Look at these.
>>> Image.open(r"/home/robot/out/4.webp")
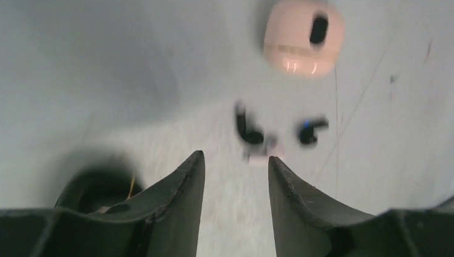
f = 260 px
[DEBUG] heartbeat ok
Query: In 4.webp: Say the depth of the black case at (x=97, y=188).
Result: 0.143 m
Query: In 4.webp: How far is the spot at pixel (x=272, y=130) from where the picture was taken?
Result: 0.199 m
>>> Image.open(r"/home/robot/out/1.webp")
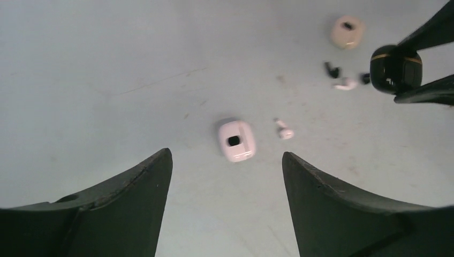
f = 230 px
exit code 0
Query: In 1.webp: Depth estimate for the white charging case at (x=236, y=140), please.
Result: 0.300 m
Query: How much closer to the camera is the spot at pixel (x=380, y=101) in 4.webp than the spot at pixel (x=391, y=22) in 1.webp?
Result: 0.161 m
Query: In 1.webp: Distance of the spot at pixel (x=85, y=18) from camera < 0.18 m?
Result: Nope
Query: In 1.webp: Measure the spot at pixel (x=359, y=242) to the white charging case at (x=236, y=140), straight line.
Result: 0.238 m
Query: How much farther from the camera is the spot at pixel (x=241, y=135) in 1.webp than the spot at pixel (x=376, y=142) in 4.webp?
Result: 0.041 m
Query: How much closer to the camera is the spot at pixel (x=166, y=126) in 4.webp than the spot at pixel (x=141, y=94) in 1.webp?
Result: 0.158 m
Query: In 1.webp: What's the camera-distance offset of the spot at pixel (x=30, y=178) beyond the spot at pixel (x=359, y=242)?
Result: 0.222 m
